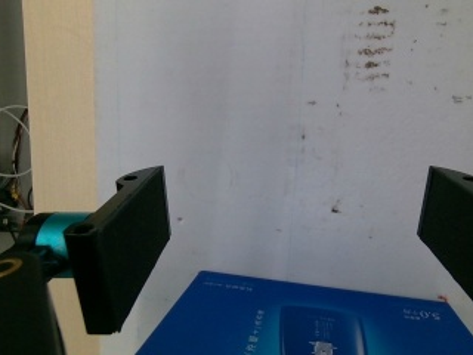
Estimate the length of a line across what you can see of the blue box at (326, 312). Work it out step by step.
True span ~ 25.1 cm
Opposite edges: (169, 312), (454, 312)
Apparent span = 454 - 169 = 285 px
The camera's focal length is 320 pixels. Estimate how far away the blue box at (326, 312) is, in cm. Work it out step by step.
Depth = focal length * true span / apparent span = 320 * 25.1 / 285 = 28.2 cm
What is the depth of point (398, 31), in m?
0.274
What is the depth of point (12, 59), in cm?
101.4
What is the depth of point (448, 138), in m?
0.282
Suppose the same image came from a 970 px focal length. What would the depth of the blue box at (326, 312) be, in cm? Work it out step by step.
Depth = focal length * true span / apparent span = 970 * 25.1 / 285 = 85.4 cm
